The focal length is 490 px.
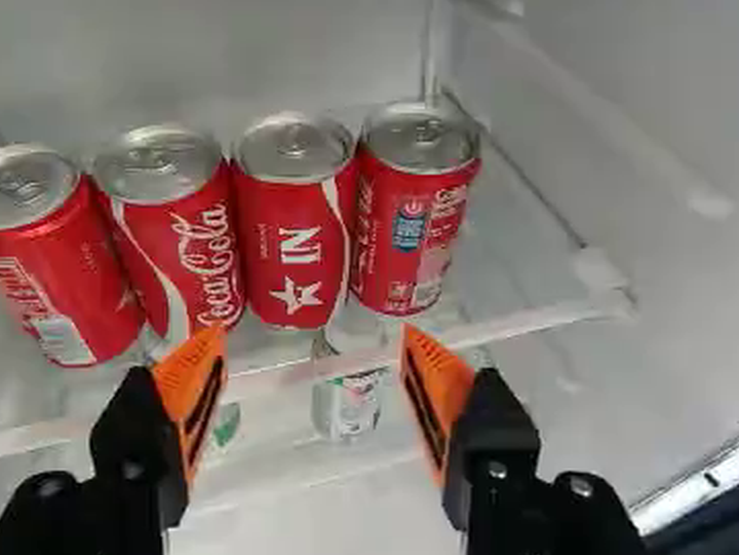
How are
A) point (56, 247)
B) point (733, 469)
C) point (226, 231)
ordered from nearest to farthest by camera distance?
point (56, 247) < point (226, 231) < point (733, 469)

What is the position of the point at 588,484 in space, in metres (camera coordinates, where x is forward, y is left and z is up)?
(0.126, -0.053, -0.050)

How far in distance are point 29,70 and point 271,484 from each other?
14.35 inches

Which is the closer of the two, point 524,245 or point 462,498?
point 462,498

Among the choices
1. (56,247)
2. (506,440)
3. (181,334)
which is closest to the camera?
(506,440)

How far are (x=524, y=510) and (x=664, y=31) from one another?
237mm

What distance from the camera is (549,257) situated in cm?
34.9

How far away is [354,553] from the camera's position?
537 mm

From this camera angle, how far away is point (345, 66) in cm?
42.2

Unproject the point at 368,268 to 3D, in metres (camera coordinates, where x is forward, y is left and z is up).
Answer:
(0.256, 0.001, 0.004)

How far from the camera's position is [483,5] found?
0.370 metres

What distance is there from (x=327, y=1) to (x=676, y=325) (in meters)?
0.328

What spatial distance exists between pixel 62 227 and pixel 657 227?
291 mm

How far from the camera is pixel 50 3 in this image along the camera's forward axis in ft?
1.008

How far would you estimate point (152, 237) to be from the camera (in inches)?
7.60

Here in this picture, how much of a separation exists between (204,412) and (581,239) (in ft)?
0.883

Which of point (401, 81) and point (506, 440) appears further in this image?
point (401, 81)

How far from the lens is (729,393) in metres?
0.263

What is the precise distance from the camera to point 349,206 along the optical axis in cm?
22.1

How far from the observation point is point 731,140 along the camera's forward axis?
229 mm

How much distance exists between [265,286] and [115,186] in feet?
0.277

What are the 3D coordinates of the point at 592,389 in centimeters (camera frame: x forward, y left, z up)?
(35.8, -15.3, -7.8)
